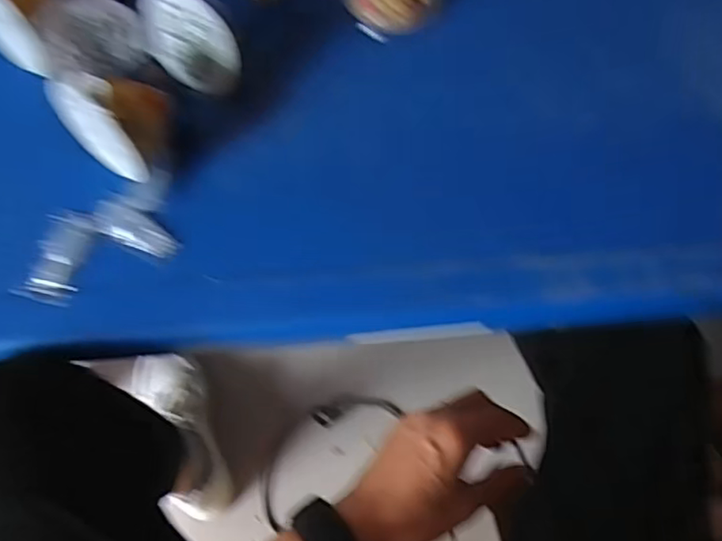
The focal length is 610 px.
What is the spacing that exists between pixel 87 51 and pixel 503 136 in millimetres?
459

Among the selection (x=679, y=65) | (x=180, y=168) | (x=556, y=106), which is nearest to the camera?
(x=180, y=168)

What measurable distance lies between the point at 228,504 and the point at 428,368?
0.328 metres

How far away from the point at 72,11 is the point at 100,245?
15.3 centimetres

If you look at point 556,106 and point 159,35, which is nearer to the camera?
point 159,35

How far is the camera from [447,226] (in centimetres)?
76.3

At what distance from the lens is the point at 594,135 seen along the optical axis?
0.681 m

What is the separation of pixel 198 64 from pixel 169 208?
0.345ft

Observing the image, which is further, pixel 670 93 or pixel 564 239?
pixel 564 239

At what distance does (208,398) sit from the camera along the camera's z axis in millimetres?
818

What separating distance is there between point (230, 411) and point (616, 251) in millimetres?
530

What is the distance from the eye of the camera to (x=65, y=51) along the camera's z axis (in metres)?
0.435

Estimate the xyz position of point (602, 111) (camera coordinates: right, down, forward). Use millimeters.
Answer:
(268, -172, 675)

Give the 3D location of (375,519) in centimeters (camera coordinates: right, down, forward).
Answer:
(0.9, 14.2, 33.1)

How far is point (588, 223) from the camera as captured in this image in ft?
2.274

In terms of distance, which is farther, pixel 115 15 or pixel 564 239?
pixel 564 239

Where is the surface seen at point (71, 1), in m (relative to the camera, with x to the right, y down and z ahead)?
(-0.187, -0.173, 0.426)

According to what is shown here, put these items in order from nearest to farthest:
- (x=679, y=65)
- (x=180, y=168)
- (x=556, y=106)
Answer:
(x=180, y=168)
(x=679, y=65)
(x=556, y=106)

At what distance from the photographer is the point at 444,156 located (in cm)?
75.6

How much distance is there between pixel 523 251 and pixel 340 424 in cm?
34.6

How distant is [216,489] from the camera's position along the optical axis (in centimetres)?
77.5

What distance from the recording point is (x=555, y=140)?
2.321ft

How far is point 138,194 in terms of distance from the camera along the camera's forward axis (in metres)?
0.433
